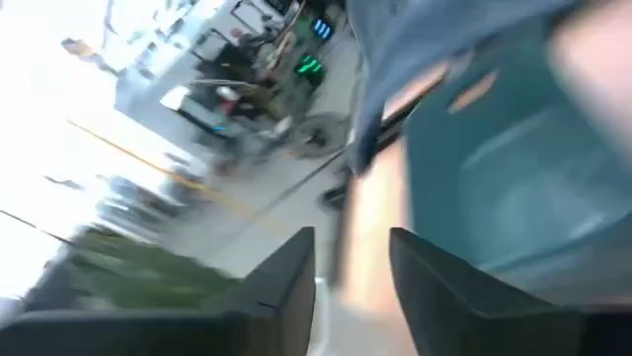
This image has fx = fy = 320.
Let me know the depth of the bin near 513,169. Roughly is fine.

About 41 centimeters.

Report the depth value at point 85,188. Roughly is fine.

About 480 centimeters.

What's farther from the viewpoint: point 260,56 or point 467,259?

Point 260,56.

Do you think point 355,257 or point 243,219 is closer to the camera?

Point 355,257.

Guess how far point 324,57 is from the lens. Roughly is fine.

About 590 centimeters.

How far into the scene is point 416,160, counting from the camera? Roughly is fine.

About 42 centimeters.

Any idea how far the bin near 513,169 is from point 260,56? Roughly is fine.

About 564 centimeters.

